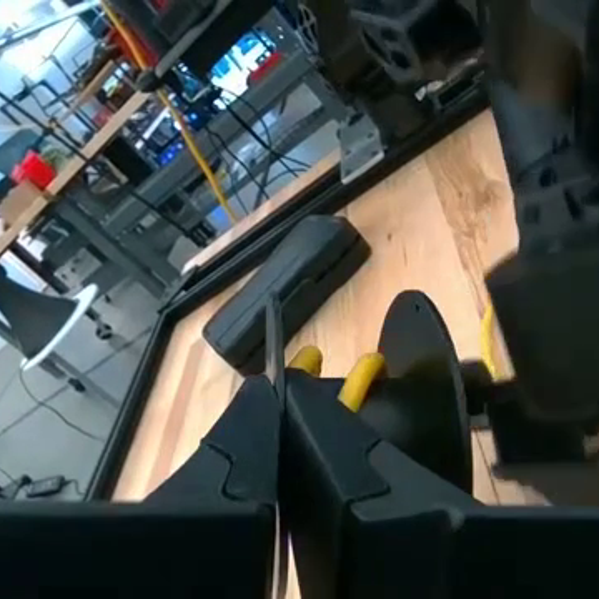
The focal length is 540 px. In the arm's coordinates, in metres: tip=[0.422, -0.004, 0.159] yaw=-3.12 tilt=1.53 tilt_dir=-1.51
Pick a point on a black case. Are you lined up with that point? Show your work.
Black case: pixel (318, 257)
Going straight down, the gripper lands: below the picture
Offset right in the picture ≈ -0.007 m
Offset up in the picture ≈ 0.336 m
Picture right, in the arm's axes = (cos(yaw), sin(yaw)) = (cos(-3.12), sin(-3.12)) = (-1.000, -0.022)
Picture up, in the arm's axes = (-sin(yaw), cos(yaw)) = (0.022, -1.000)
Move = offset right × picture right + offset up × picture up = -0.007 × (-1.000, -0.022) + 0.336 × (0.022, -1.000) = (0.014, -0.336) m
Target = tip + move = (0.422, -0.004) + (0.014, -0.336) = (0.436, -0.340) m
Distance to move = √(0.014² + (-0.336)²) = 0.336 m
Lined up (within 0.02 m)? 0.336 ≥ 0.02, so no
